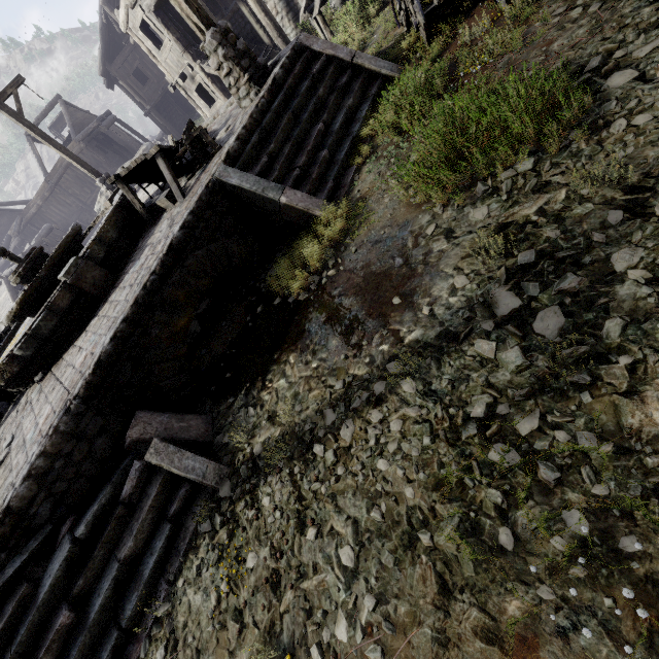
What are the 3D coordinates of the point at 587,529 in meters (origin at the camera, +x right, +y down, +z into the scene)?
(1.49, 1.15, 1.90)

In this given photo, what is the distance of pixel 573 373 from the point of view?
2.40 metres

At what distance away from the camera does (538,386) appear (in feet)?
8.21

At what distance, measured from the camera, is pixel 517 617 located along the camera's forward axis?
1986 millimetres

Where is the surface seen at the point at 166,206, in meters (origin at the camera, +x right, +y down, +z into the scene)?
(-3.60, -2.71, 7.27)

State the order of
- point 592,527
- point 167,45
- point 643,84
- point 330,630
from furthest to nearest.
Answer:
point 167,45 → point 643,84 → point 330,630 → point 592,527

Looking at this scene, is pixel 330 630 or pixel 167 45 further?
pixel 167 45

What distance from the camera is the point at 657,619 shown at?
5.49 feet

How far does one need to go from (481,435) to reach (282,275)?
367cm

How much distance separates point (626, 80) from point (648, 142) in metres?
0.97

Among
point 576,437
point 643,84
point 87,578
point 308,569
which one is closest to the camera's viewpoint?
point 576,437

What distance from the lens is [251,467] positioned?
13.1ft

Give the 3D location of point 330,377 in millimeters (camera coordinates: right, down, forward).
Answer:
(6, 568, 3910)

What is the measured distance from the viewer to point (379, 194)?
5.11 metres

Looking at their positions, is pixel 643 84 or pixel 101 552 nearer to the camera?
pixel 643 84

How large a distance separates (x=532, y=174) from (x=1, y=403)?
13209mm

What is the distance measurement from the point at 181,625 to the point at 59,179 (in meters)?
36.5

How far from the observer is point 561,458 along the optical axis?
2.21 m

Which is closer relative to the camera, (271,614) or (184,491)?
(271,614)

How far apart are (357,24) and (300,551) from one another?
12698 millimetres

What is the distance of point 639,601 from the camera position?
173 cm

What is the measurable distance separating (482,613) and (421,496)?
2.48ft

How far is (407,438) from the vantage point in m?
2.96
